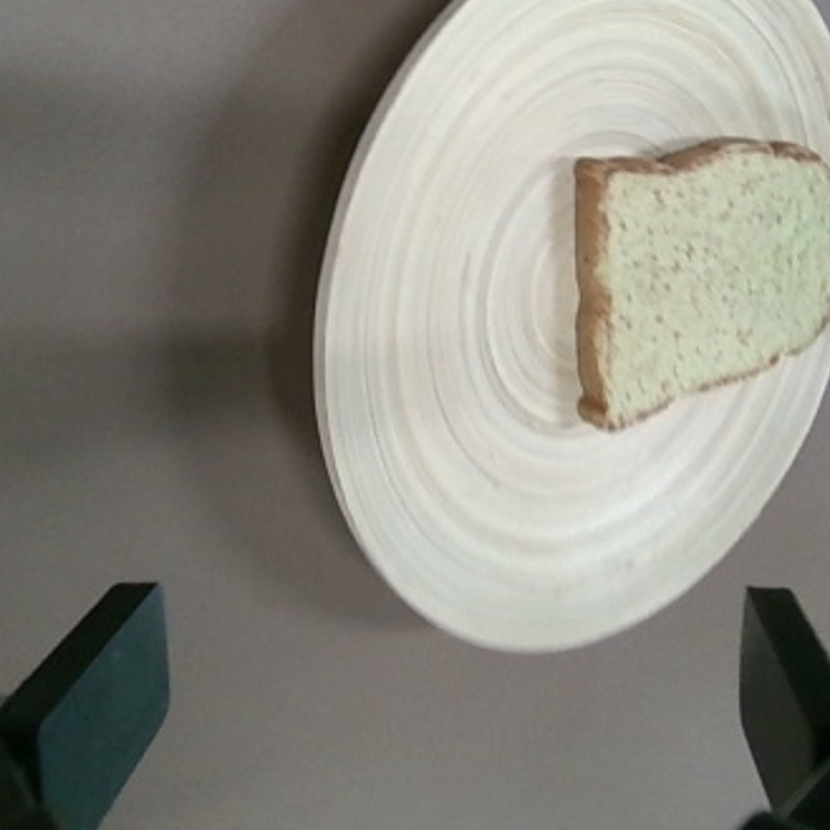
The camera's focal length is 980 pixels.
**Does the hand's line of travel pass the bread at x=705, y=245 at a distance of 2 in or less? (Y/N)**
N

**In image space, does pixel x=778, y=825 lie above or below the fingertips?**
Pixel x=778, y=825 appears below the fingertips in the picture.

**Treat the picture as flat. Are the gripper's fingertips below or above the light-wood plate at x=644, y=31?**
The gripper's fingertips appear below the light-wood plate at x=644, y=31 in the picture.

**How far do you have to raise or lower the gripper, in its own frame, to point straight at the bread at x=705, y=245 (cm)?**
Move 5.2 cm up.

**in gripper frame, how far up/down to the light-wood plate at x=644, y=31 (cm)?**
It's 14.0 cm up.

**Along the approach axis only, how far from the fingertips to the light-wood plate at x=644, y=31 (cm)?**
The light-wood plate at x=644, y=31: 24.6 cm.

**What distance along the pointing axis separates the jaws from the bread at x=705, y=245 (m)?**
Something like 0.274 m.

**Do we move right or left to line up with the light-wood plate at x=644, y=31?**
The light-wood plate at x=644, y=31? right.

